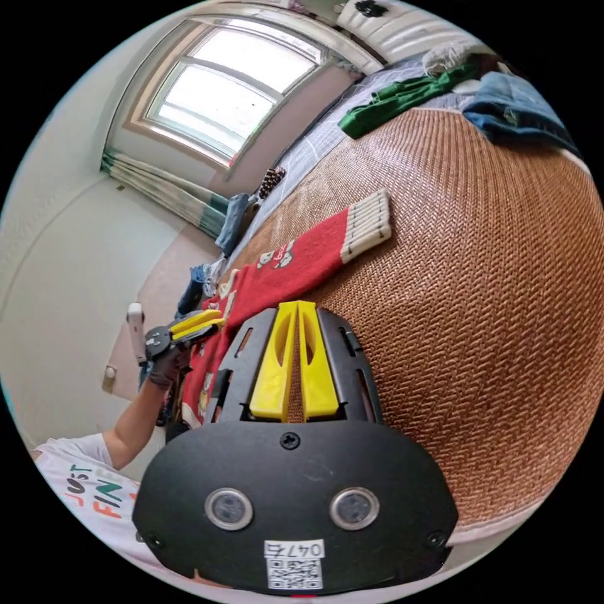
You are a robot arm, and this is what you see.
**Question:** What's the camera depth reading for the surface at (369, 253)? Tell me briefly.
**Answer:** The surface at (369, 253) sits about 20.7 cm away.

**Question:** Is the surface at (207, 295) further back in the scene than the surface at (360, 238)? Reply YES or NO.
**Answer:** YES

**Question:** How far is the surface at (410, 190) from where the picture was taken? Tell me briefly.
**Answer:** It's 18.4 cm away.

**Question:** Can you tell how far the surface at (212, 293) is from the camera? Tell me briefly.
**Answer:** Roughly 96.1 cm.

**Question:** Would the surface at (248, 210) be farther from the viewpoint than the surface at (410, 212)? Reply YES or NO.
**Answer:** YES

